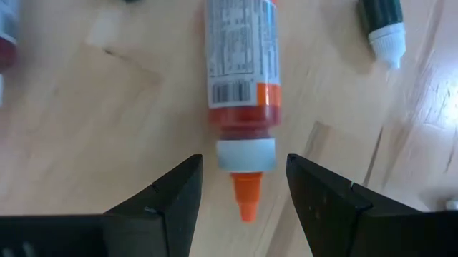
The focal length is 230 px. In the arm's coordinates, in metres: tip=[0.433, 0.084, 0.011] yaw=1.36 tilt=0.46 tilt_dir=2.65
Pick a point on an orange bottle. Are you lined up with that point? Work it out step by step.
Orange bottle: pixel (240, 58)
Where the gripper would land: (250, 167)
Offset right in the picture ≈ -0.008 m
Offset up in the picture ≈ 0.045 m
Picture right, in the arm's axes = (cos(yaw), sin(yaw)) = (cos(1.36), sin(1.36)) = (0.209, 0.978)
Picture up, in the arm's axes = (-sin(yaw), cos(yaw)) = (-0.978, 0.209)
Move = offset right · picture right + offset up · picture up = -0.008 · (0.209, 0.978) + 0.045 · (-0.978, 0.209) = (-0.046, 0.002) m
New position = tip + move = (0.433, 0.084) + (-0.046, 0.002) = (0.387, 0.086) m
Distance to move = √((-0.046)² + 0.002²) = 0.046 m
Lined up (within 0.02 m)? 0.046 ≥ 0.02, so no
